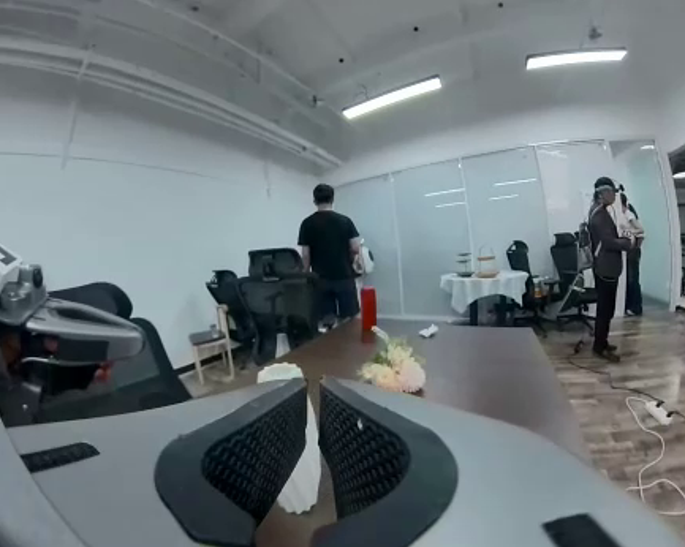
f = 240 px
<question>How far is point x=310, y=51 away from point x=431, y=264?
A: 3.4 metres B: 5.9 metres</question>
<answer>A: 3.4 metres</answer>
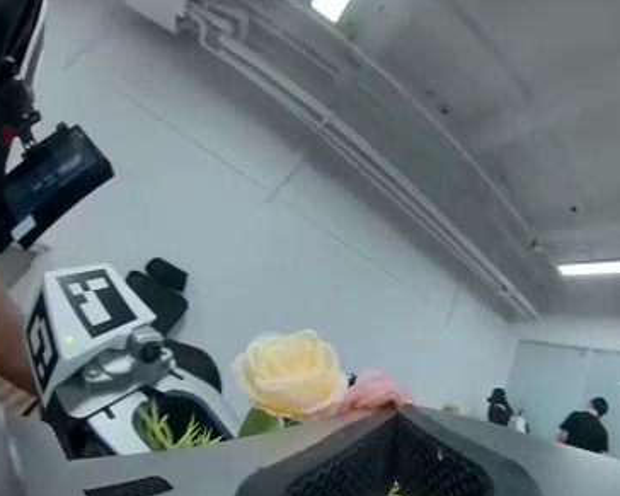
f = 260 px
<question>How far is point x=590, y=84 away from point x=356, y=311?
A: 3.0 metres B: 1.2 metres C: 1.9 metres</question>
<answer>A: 3.0 metres</answer>
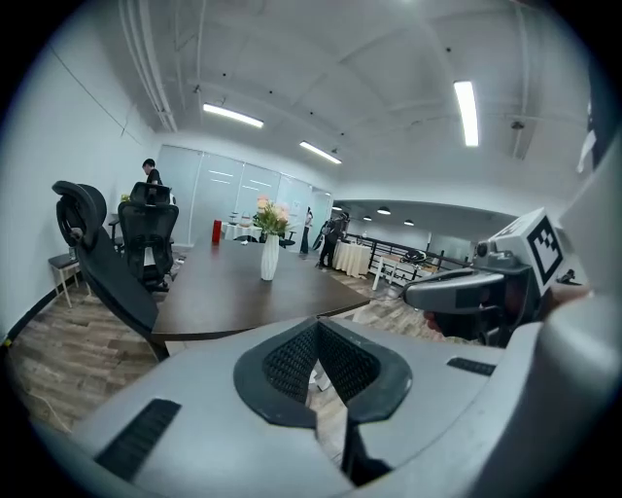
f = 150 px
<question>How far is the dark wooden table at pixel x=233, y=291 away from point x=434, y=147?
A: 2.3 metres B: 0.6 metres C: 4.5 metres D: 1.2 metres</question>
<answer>C: 4.5 metres</answer>
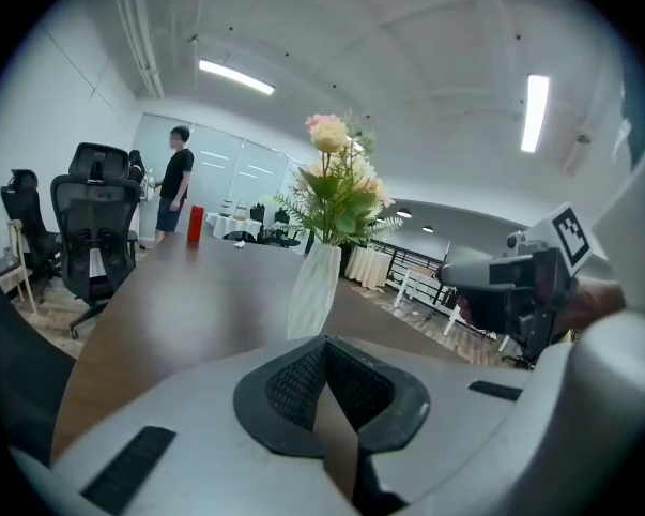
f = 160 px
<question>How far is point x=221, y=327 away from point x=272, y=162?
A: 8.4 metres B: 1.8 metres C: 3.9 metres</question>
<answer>C: 3.9 metres</answer>
